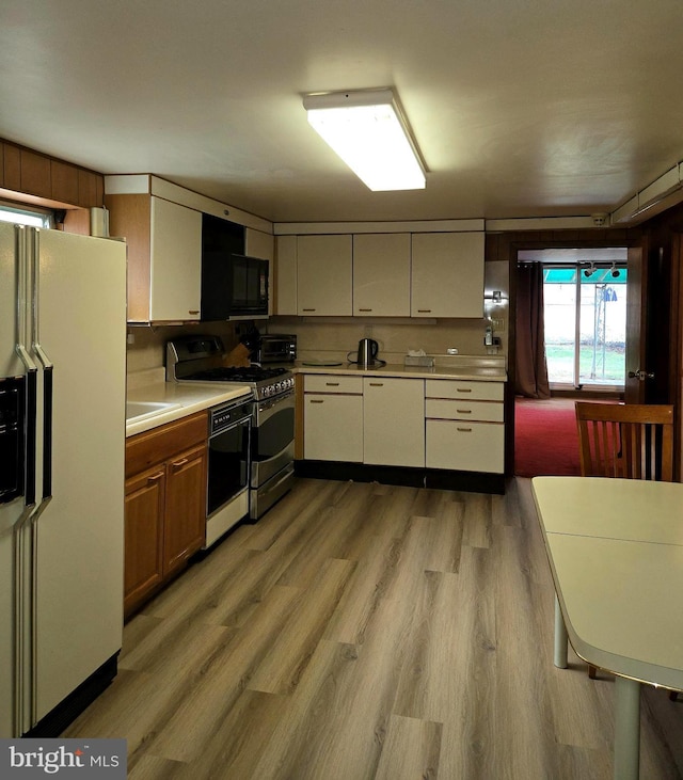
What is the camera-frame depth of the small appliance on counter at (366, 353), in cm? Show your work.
Edge pixels: (346, 360), (385, 360)
True size across the view ≈ 33.8 cm
Size in pixels = 385 − 346 = 39 px
Focal length ≈ 630 px
Depth = focal length × true size / size in pixels = 630 × 33.8 / 39 = 546.0 cm
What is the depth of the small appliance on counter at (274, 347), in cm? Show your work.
Edge pixels: (252, 358), (296, 358)
True size across the view ≈ 37.8 cm
Size in pixels = 296 − 252 = 44 px
Depth = focal length × true size / size in pixels = 630 × 37.8 / 44 = 541.2 cm
